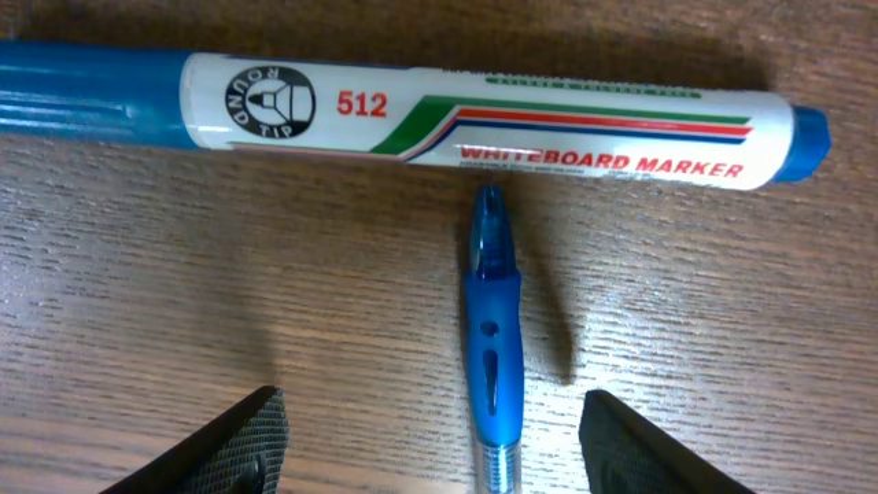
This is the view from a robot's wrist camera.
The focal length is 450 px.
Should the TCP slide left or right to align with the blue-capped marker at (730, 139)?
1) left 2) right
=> 2) right
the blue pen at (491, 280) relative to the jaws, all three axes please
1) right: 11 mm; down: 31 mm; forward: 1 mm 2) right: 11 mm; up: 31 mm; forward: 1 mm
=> 2) right: 11 mm; up: 31 mm; forward: 1 mm
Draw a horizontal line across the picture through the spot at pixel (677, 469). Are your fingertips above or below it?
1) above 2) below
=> 1) above
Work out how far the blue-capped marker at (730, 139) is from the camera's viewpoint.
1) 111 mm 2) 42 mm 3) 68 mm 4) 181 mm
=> 3) 68 mm
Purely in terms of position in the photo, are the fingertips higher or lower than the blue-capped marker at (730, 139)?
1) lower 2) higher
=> 1) lower
